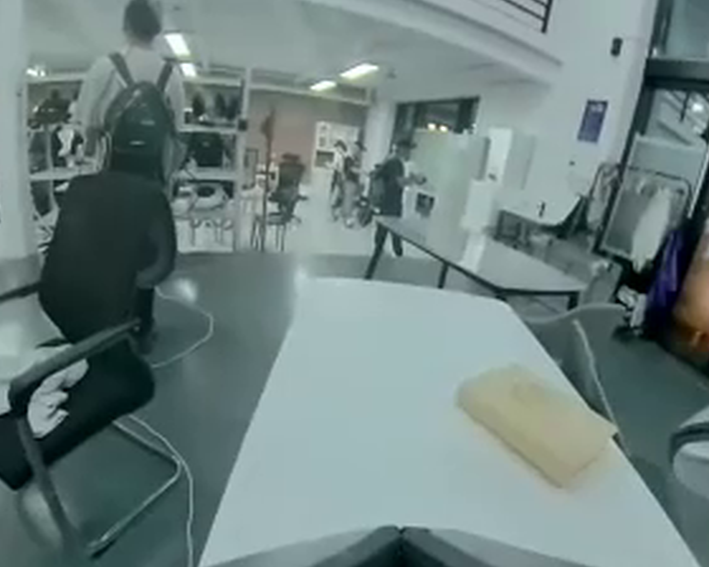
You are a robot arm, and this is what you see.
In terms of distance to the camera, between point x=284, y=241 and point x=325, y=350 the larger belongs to point x=284, y=241.
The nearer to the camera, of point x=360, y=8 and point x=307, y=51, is point x=360, y=8.
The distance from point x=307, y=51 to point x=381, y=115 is 1.3 m.
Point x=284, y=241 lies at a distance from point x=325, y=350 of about 4.1 m.
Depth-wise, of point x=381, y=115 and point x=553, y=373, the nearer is point x=553, y=373.
